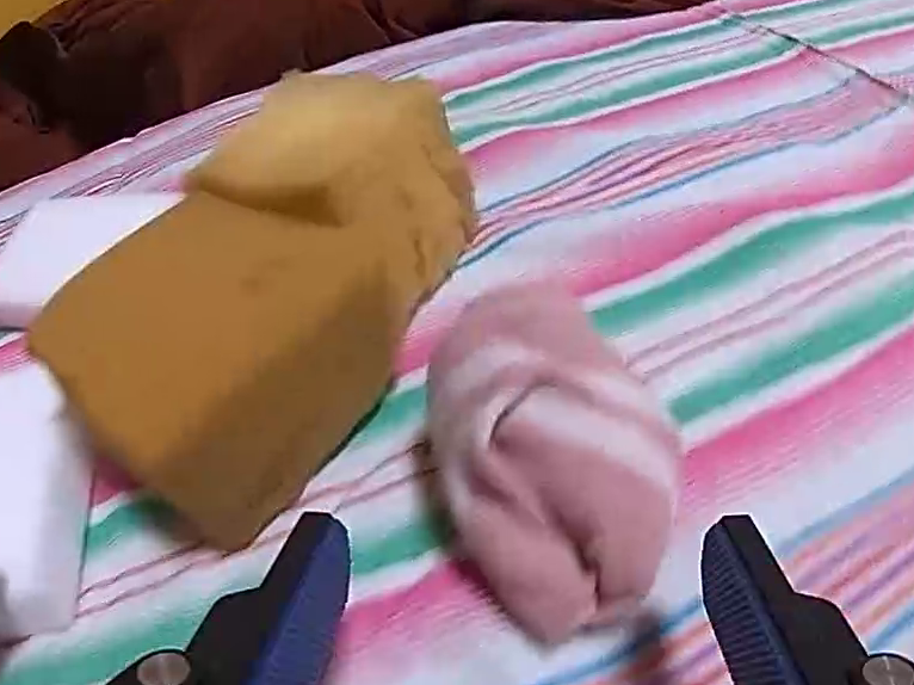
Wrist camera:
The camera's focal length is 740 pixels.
Query: If a push sent the pink sock located at (556, 456) sliding away from the white sponge block located at (12, 473), which direction would it head from the camera's viewpoint, left or right?
[1] left
[2] right
Result: [2] right
Query: Suppose the lens faces south horizontally: is the white sponge block located at (12, 473) more to the east or west of the image centre?
[1] east
[2] west
Result: [1] east
